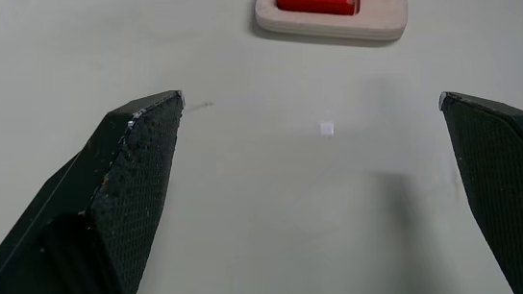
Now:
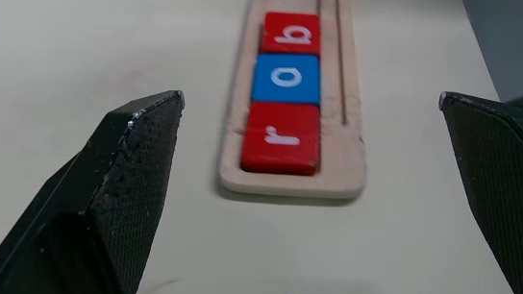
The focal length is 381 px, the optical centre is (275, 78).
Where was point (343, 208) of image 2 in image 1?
[382, 48]
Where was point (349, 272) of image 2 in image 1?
[385, 103]
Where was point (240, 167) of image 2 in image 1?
[276, 5]
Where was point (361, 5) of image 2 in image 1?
out of view
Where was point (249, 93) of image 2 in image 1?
out of view
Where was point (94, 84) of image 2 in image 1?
out of view
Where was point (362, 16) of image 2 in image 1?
out of view
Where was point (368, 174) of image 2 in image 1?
[410, 19]
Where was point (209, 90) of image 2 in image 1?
out of view
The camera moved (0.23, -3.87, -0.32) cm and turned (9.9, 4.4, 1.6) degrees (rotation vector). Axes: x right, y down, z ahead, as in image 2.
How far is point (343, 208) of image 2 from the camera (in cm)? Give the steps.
In image 1: (382, 48)
Lens distortion: small
Corrected for the turn = (382, 48) rotated by (-9.9, -4.4, -1.6) degrees = (351, 111)
Disparity in y = 111 - 208 = -97 px
Pixels from centre = 111 - 78 = 33 px
Depth = (focal length * move down - pixels from centre * move ahead) / disparity = (381 * (-3.87) - 33 * (-0.32)) / (-97) = (-1474.47 - (-10.56)) / (-97) = -1463.91 / (-97) = 15.1 cm
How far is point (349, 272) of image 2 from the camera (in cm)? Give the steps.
In image 1: (385, 103)
Lens distortion: small
Corrected for the turn = (385, 103) rotated by (-9.9, -4.4, -1.6) degrees = (358, 167)
Disparity in y = 167 - 272 = -105 px
Pixels from centre = 167 - 78 = 89 px
Depth = (focal length * move down - pixels from centre * move ahead) / disparity = (381 * (-3.87) - 89 * (-0.32)) / (-105) = (-1474.47 - (-28.48)) / (-105) = -1445.99 / (-105) = 13.8 cm
